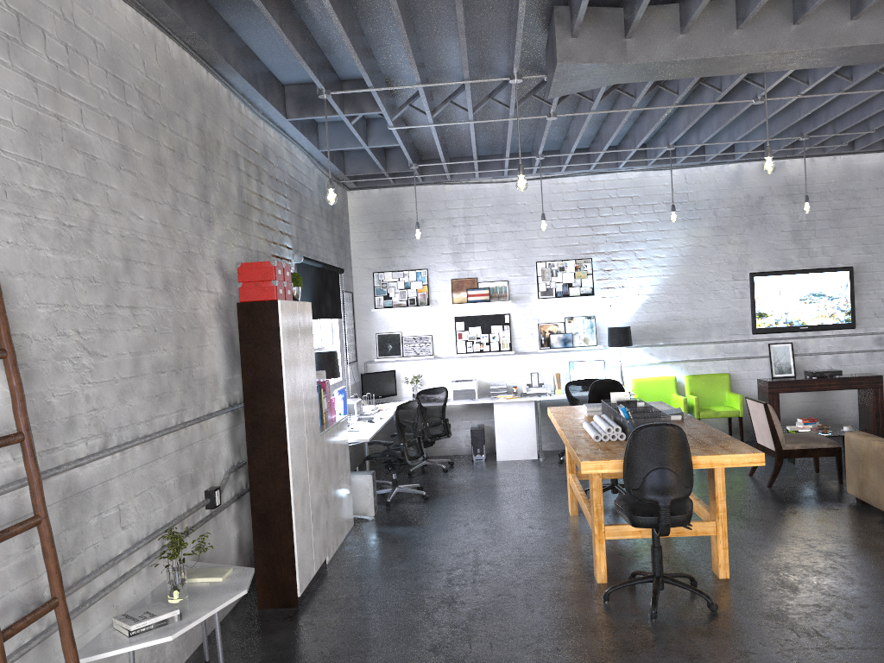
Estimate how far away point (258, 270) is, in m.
5.062
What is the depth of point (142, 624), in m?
3.530
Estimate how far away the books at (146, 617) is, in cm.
353.4
